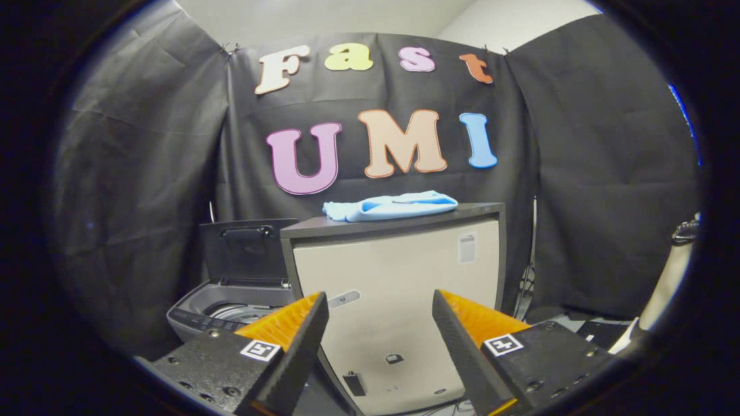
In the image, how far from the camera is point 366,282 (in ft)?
1.05

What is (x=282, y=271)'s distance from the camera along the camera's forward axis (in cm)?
64.2

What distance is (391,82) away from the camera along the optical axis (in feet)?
2.86

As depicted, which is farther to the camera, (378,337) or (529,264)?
(529,264)

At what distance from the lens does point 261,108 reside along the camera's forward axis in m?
0.78

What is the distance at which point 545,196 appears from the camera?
102.4 cm

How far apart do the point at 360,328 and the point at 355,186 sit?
2.109ft

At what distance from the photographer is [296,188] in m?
0.85

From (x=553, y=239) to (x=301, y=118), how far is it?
1.54m

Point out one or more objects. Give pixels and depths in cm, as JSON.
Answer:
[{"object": "beige cabinet", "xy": [411, 295], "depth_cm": 33.1}, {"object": "small grey top-loading washing machine", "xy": [218, 309], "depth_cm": 50.3}, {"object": "light blue cloth", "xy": [390, 205], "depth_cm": 33.1}]

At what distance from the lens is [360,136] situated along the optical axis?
2.813 ft

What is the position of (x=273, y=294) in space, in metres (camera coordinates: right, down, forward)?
(-0.307, 0.309, 0.601)

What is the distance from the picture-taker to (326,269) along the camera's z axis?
314 millimetres

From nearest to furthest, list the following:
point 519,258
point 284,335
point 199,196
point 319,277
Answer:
point 284,335 < point 319,277 < point 199,196 < point 519,258

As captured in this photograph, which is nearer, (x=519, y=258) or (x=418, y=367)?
(x=418, y=367)

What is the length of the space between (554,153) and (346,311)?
4.498ft

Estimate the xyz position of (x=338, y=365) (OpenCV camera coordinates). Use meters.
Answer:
(-0.067, 0.351, 0.323)

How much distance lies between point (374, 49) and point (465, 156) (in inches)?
30.73
